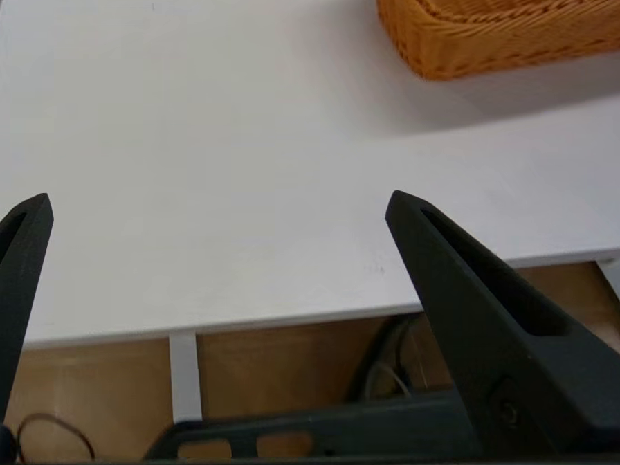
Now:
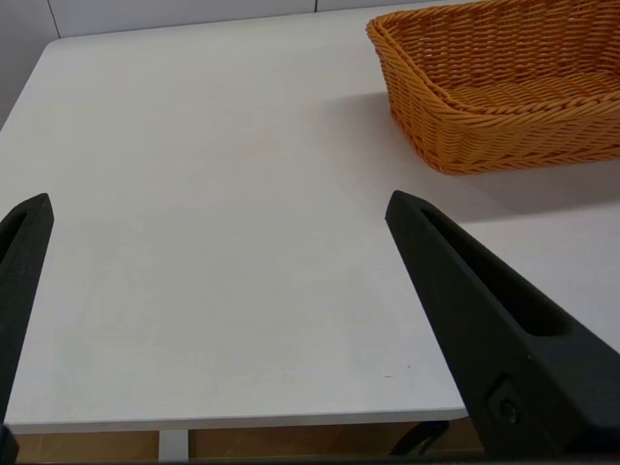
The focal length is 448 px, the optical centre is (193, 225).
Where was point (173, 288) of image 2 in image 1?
[168, 212]
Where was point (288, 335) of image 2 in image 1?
[275, 249]
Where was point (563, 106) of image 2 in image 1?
[545, 8]
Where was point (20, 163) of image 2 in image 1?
[8, 95]
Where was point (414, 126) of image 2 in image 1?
[398, 33]
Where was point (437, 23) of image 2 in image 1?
out of view
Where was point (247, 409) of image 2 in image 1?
[240, 315]
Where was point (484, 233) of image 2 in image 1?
[460, 141]
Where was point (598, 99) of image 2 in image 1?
out of view
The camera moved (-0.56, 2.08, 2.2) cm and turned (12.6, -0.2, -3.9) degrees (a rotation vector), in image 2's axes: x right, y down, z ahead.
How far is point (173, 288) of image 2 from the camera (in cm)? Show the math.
In image 1: (168, 212)
Lens distortion: small
Corrected for the turn = (168, 212) rotated by (-12.6, 0.2, 3.9) degrees = (167, 310)
Shift in y = 310 - 288 = 22 px
Pixels from centre = 310 - 225 = 85 px
Depth = (focal length · move down - pixels from centre · move ahead) / shift = (448 · 2.08 - 85 · 2.2) / 22 = (931.84 - 187) / 22 = 744.84 / 22 = 33.9 cm
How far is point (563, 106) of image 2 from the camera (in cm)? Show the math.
In image 1: (545, 8)
Lens distortion: small
Corrected for the turn = (545, 8) rotated by (-12.6, 0.2, 3.9) degrees = (532, 141)
Shift in y = 141 - 106 = 35 px
Pixels from centre = 141 - 225 = -84 px
Depth = (focal length · move down - pixels from centre · move ahead) / shift = (448 · 2.08 - (-84) · 2.2) / 35 = (931.84 - (-184.8)) / 35 = 1116.64 / 35 = 31.9 cm
